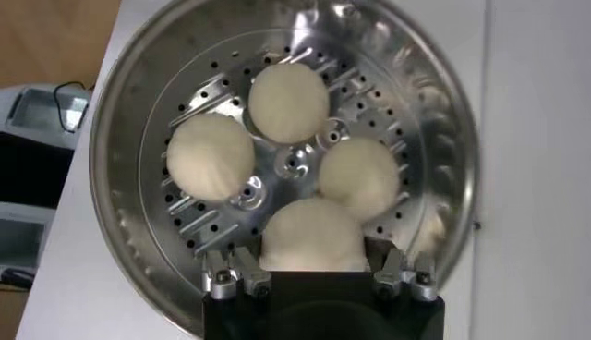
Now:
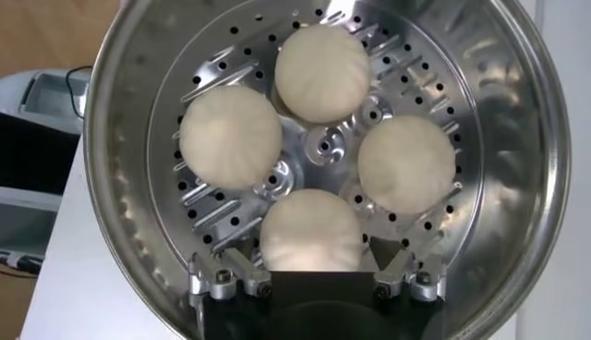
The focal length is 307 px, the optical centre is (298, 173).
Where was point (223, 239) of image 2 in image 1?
[204, 244]
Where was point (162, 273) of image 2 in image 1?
[152, 273]
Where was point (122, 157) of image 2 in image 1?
[117, 173]
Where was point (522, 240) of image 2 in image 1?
[447, 240]
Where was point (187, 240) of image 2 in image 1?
[173, 245]
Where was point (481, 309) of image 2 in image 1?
hidden
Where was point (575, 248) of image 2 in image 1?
[521, 250]
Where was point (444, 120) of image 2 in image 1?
[394, 140]
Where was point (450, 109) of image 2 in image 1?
[399, 131]
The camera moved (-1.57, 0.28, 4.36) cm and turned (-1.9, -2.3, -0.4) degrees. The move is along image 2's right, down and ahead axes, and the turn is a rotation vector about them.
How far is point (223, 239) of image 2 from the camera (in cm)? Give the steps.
In image 1: (204, 244)
Lens distortion: small
With the camera's turn undone = (204, 244) rotated by (1.9, 2.3, 0.4) degrees = (217, 232)
Parallax in y = 232 - 239 = -7 px, too small to triangulate
Depth ≈ 23.7 cm
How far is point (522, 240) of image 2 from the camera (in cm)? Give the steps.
In image 1: (447, 240)
Lens distortion: small
With the camera's turn undone = (447, 240) rotated by (1.9, 2.3, 0.4) degrees = (461, 232)
Parallax in x = 461 - 522 = -61 px
Pixels from centre = 461 - 298 = 163 px
Depth = (focal length * move right - pixels from centre * move ahead) / parallax = (307 * (-1.57) - 163 * 4.36) / (-61) = (-481.99 - 710.68) / (-61) = -1192.67 / (-61) = 19.6 cm
